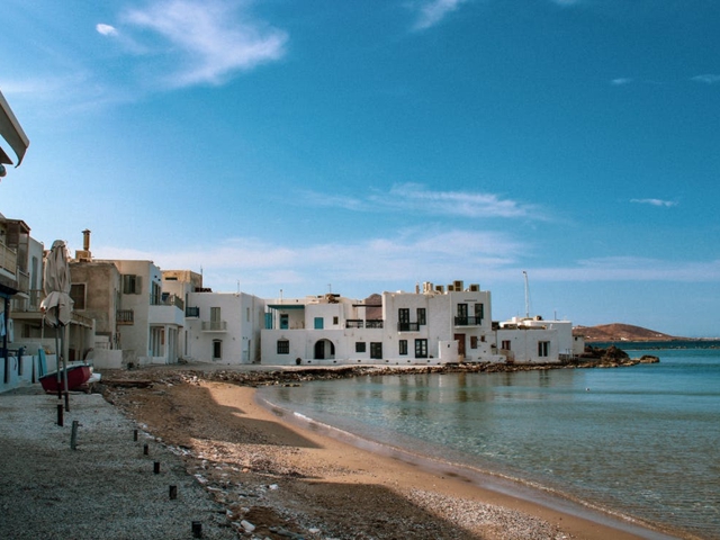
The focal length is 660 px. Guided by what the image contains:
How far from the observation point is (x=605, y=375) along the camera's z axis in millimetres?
55156

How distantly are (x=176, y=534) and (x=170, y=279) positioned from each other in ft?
159

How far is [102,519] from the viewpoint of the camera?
6316 mm

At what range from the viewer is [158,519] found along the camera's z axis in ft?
21.1

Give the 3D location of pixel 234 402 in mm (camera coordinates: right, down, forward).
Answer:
(-4893, 5156, 25594)

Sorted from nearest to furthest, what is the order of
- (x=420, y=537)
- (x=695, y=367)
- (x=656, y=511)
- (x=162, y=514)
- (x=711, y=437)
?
(x=162, y=514)
(x=420, y=537)
(x=656, y=511)
(x=711, y=437)
(x=695, y=367)

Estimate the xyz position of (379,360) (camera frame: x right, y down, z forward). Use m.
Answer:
(1.66, 7.65, 55.44)

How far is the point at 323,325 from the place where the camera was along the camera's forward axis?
57.5 m

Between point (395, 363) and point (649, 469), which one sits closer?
point (649, 469)

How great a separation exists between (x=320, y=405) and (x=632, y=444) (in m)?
12.9

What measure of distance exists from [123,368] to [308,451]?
22.3 metres

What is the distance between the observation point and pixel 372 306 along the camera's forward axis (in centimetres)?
6316

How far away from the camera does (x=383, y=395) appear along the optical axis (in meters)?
31.8

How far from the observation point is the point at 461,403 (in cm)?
2789

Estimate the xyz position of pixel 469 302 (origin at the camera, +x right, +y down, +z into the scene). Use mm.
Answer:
(9555, 2793, 57156)

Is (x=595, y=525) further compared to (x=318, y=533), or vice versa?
(x=595, y=525)

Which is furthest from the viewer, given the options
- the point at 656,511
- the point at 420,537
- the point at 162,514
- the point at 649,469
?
the point at 649,469

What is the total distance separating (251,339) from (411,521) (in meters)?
47.0

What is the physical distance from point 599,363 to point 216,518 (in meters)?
69.4

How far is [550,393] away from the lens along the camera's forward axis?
114ft

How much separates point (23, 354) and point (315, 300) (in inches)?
1620

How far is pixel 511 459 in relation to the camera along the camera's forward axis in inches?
570

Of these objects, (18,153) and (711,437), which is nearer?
(18,153)
